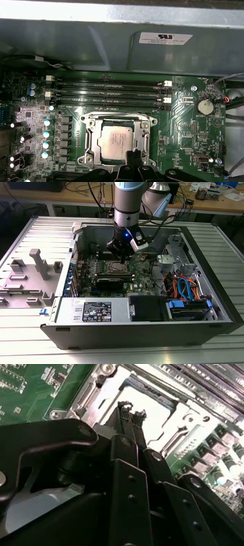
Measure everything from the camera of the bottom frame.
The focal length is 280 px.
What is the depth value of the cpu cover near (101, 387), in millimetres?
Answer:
The cpu cover near (101, 387) sits about 178 millimetres away.
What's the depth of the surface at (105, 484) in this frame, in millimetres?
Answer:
Around 97 millimetres.
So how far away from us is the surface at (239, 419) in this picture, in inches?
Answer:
About 8.1 inches from the camera.
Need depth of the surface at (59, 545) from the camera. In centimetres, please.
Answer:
It's 6.9 centimetres away.
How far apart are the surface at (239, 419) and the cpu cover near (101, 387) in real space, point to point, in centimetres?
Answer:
roughly 10.4 centimetres
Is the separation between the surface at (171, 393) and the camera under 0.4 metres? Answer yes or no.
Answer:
Yes
